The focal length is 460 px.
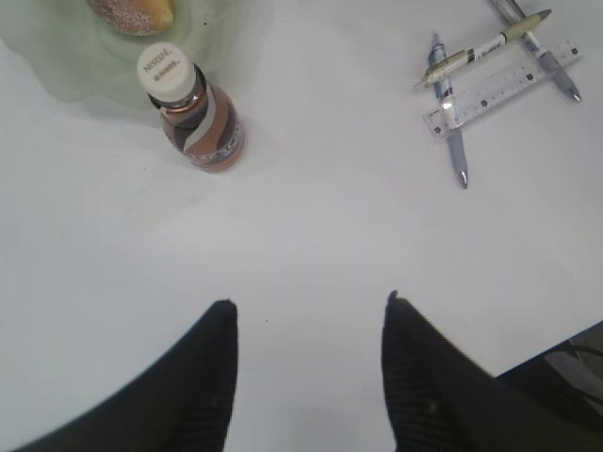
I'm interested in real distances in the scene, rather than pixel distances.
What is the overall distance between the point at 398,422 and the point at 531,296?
1.177 ft

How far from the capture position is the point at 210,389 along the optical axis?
9.0cm

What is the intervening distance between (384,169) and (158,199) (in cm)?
21.1

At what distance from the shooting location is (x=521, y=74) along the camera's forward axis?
0.43m

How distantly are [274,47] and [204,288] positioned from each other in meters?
0.24

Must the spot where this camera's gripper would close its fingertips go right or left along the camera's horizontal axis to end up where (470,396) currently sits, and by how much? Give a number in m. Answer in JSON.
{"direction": "right", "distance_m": 0.025}

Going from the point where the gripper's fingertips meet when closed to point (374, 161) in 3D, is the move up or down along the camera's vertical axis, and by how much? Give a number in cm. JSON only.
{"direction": "up", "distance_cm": 7.8}

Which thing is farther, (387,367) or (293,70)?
(293,70)

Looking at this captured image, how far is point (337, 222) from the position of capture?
42.3 centimetres

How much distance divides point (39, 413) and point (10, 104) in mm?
283

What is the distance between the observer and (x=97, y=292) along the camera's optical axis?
0.42 meters

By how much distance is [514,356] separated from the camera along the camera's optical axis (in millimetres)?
408

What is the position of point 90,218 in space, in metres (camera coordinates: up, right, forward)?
(-0.007, -0.194, 0.427)

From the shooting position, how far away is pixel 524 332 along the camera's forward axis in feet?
1.34

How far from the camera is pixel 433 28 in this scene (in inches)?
17.57

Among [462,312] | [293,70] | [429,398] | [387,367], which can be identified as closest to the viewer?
[429,398]

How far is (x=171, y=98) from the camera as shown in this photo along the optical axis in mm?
279

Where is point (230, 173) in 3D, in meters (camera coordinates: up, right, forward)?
(0.035, -0.067, 0.431)

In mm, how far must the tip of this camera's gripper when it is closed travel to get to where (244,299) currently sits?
304

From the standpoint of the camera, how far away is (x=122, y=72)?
1.437 feet

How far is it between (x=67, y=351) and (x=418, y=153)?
0.36 metres

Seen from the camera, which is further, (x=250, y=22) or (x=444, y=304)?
(x=250, y=22)

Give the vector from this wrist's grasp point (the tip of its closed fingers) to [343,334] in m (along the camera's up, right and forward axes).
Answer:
(-0.078, 0.034, 0.290)

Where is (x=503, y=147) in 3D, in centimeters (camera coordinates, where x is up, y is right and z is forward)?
(5.9, 18.6, 43.1)

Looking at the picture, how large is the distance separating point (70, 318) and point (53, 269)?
0.05 m

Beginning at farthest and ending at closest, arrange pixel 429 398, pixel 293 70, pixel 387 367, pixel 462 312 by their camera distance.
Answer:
pixel 293 70 > pixel 462 312 > pixel 387 367 > pixel 429 398
